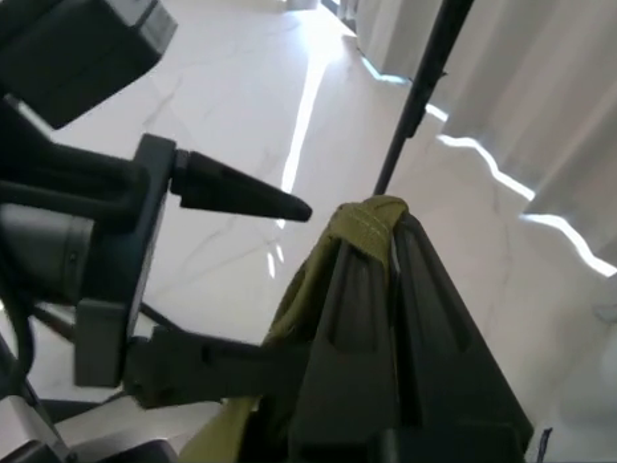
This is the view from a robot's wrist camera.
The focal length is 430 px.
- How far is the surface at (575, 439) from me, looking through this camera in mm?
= 565
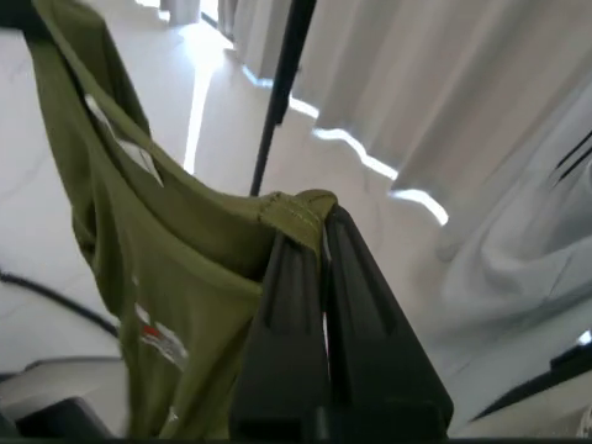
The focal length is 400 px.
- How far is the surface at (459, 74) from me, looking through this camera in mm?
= 1219
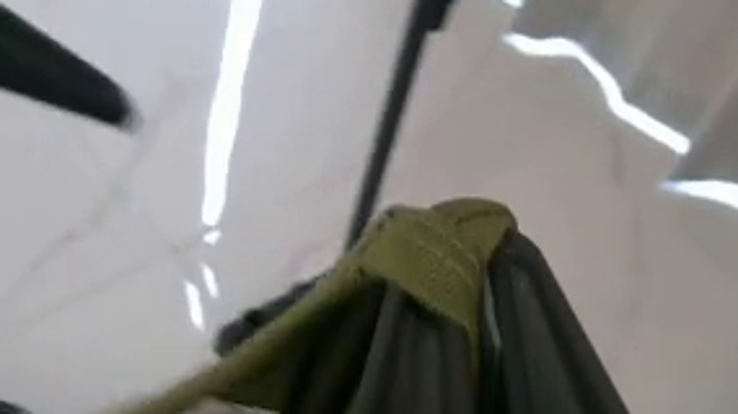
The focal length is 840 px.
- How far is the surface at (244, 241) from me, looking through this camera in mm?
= 1182
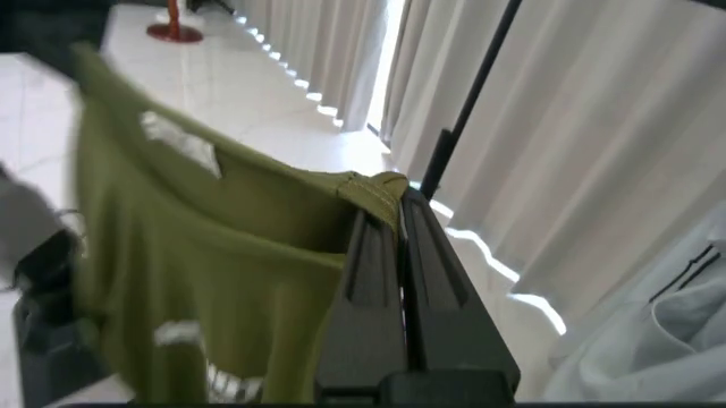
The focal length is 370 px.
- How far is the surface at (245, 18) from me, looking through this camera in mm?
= 3240
